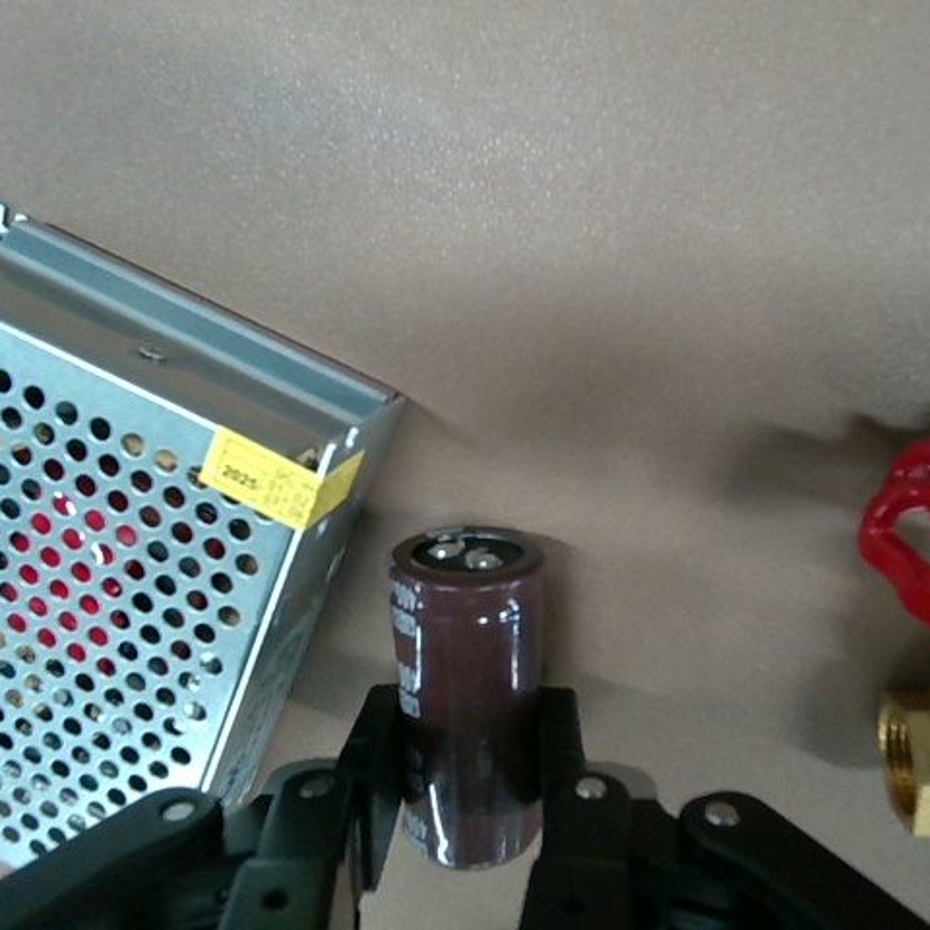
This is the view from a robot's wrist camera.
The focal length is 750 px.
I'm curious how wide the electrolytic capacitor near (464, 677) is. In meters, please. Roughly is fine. 0.03
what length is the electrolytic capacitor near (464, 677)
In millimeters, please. 67
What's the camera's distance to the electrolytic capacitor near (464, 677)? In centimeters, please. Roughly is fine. 14
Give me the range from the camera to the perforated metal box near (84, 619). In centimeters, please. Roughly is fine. 13
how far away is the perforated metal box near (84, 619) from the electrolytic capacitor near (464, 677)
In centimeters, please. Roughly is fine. 7
